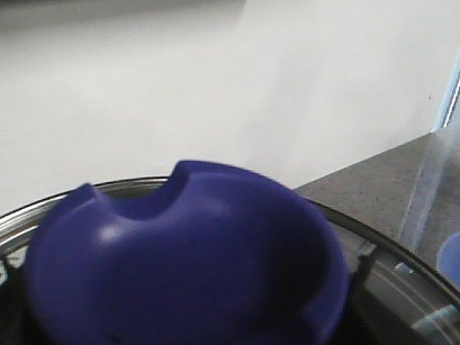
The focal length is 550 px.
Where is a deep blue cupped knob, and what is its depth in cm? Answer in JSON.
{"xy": [198, 288], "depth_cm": 10.7}
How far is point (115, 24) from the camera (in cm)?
43.0
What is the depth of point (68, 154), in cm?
46.1
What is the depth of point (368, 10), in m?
0.618
